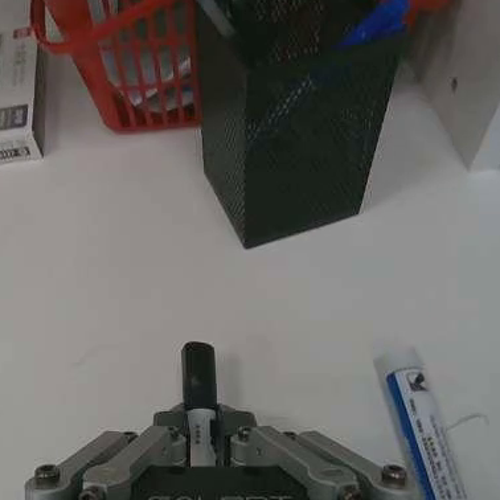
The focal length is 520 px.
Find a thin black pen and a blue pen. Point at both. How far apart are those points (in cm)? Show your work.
Thin black pen: at (196, 368), depth ≈ 22.1 cm
Blue pen: at (377, 19), depth ≈ 21.2 cm
Offset in the image plane ≈ 16.3 cm
Depth offset = 22.1 − 21.2 = 0.9 cm
Total distance = √(offset in the image plane² + depth offset²) = √(16.3² + 0.9²) = 16.3 cm
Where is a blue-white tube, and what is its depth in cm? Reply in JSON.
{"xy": [437, 478], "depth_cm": 20.3}
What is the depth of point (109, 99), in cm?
33.4
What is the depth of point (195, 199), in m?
0.32
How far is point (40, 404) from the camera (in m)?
0.25
